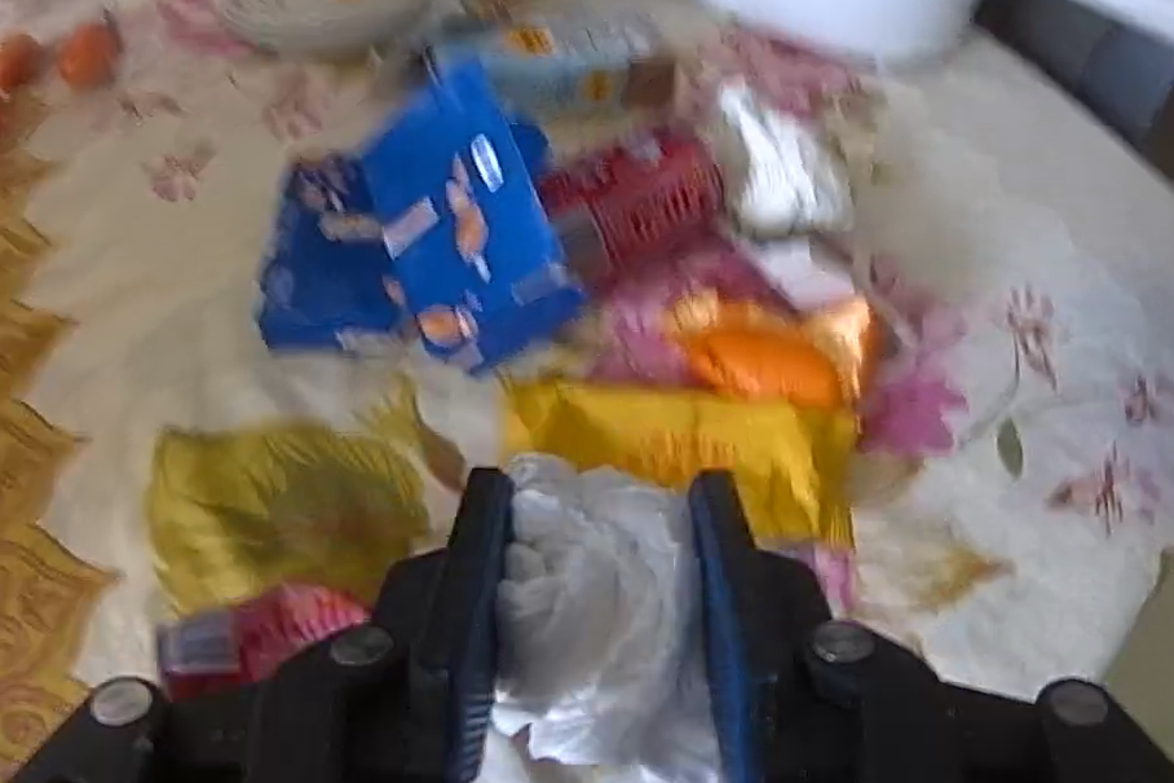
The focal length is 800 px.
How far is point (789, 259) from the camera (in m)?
0.302
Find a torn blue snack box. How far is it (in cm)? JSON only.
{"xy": [485, 278], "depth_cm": 26.9}
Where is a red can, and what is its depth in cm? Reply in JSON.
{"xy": [629, 202], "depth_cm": 29.5}
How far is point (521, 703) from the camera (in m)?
0.102
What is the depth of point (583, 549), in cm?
11.2
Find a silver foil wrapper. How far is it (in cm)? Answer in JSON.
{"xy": [786, 179], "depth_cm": 32.4}
